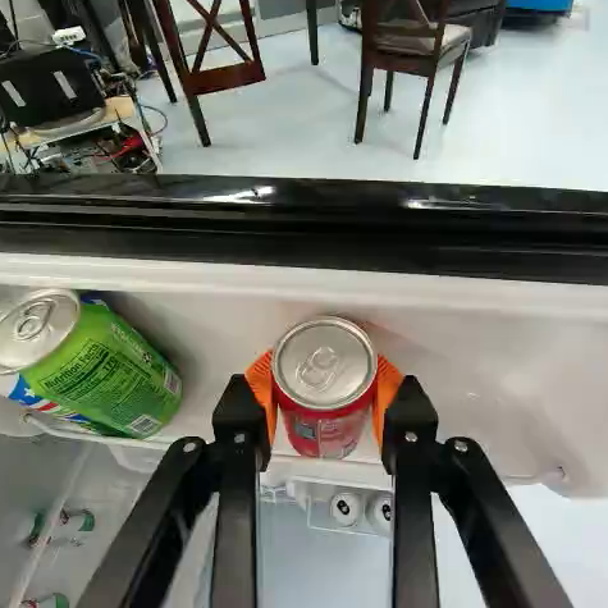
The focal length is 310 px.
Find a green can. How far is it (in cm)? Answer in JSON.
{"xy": [78, 355], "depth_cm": 16.7}
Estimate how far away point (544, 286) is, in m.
0.139
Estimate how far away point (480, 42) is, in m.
2.250
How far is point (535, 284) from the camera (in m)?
0.139
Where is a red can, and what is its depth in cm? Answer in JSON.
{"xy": [323, 365], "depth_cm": 14.3}
